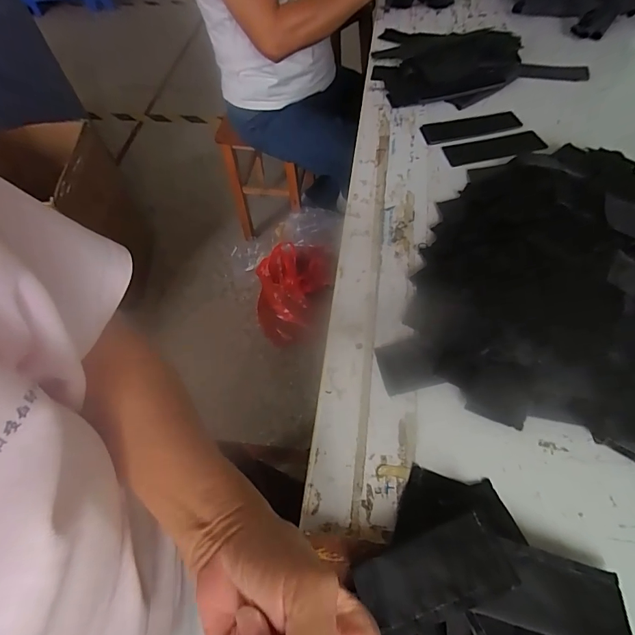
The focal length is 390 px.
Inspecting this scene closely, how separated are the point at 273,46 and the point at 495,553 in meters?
0.912

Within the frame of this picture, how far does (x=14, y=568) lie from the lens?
5.82 inches

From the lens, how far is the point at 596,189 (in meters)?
0.455

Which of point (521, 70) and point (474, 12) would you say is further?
point (474, 12)

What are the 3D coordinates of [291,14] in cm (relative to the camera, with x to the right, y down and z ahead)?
(-5.1, -59.1, 75.6)

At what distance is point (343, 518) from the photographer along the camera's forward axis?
0.343 meters

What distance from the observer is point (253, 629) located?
167mm

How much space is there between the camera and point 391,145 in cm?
61.4

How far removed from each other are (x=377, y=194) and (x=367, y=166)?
0.214 ft

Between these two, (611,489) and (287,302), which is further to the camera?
(287,302)

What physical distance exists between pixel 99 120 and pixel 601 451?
262.5cm

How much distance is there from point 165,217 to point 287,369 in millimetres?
969

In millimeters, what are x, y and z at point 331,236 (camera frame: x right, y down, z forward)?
(44, -254, 1214)

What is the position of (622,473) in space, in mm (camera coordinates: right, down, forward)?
(274, 140, 349)

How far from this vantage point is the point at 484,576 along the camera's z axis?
0.290 meters

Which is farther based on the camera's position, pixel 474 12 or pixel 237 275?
pixel 237 275

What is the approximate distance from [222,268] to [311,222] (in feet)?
1.381

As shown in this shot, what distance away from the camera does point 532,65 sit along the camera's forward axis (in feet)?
2.263

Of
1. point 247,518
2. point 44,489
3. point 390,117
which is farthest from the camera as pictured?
point 390,117

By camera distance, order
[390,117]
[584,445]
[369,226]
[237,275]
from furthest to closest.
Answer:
[237,275] → [390,117] → [369,226] → [584,445]

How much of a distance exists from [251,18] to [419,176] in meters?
0.520

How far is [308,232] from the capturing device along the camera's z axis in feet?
4.106

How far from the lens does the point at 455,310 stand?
414 millimetres
